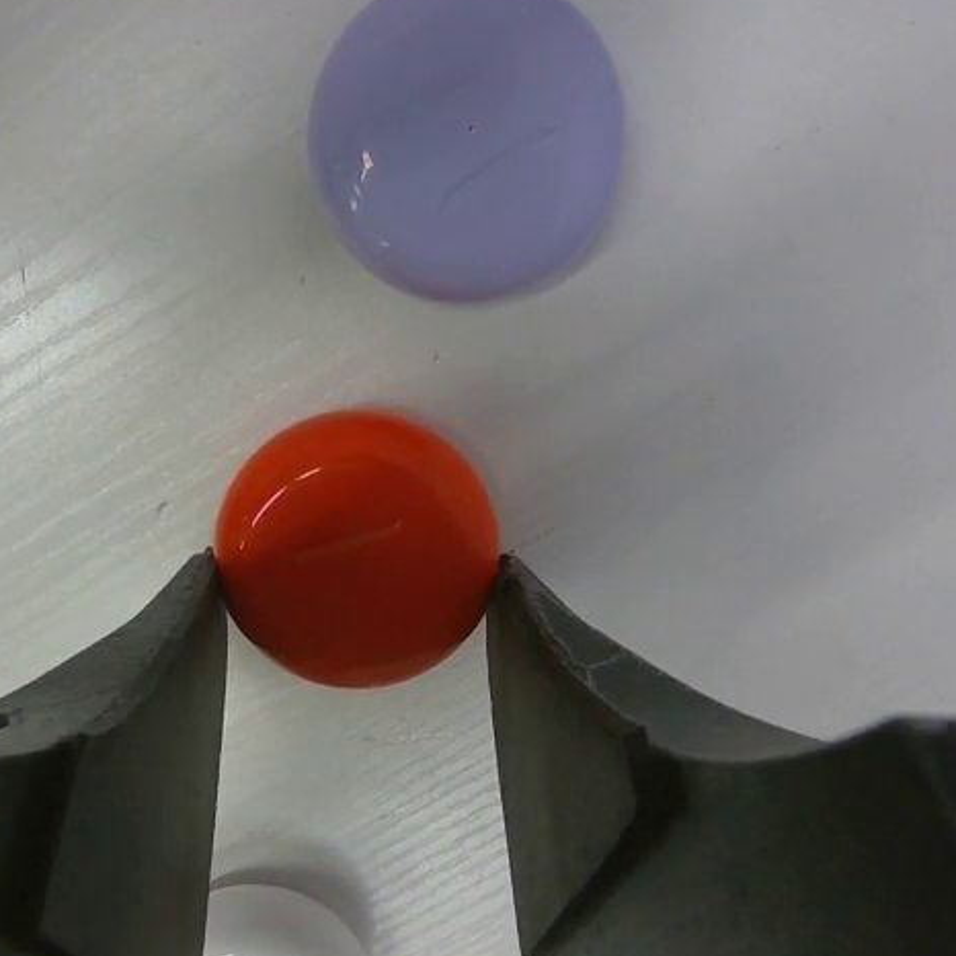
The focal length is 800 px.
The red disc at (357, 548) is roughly 46 mm across.
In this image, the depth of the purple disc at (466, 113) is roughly 120 mm.
